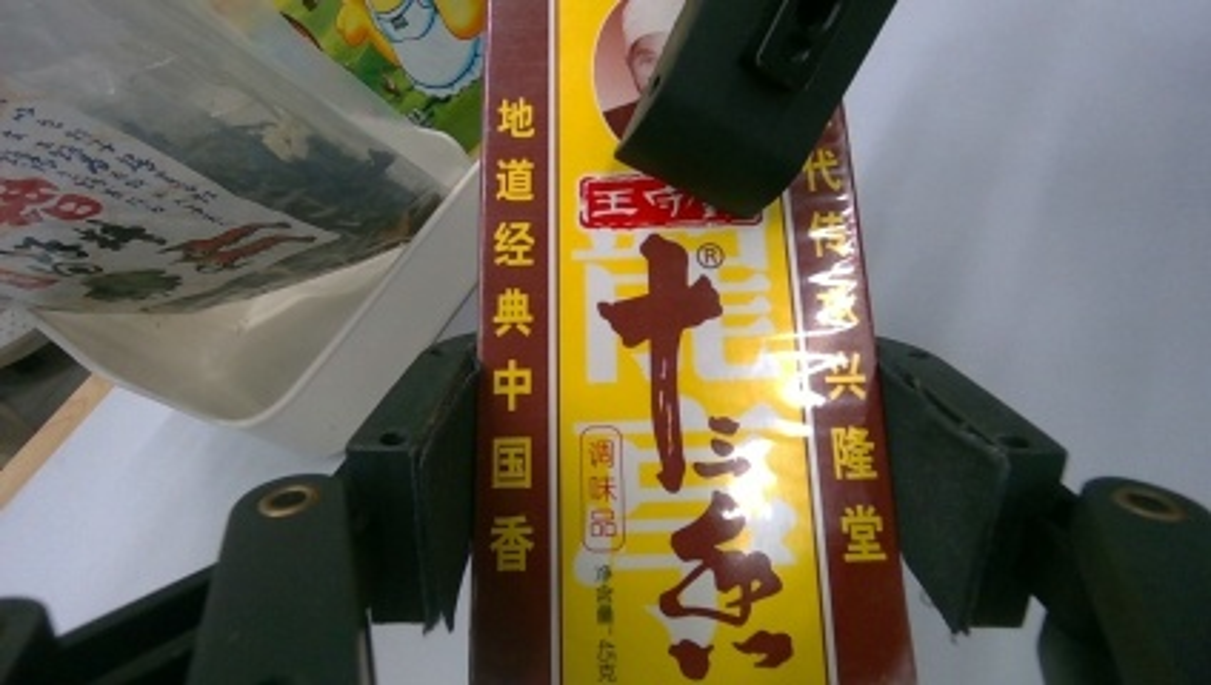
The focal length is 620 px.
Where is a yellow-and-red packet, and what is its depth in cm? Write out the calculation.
Pixel: (686, 557)
Opposite edges: (481, 342), (872, 342)
Size in the image = 872 − 481 = 391 px
Actual size ≈ 5.2 cm
Depth = focal length × actual size ÷ size in the image = 620 × 5.2 ÷ 391 = 8.2 cm
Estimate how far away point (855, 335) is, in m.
0.082
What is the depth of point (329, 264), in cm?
24.5
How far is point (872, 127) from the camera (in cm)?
25.8
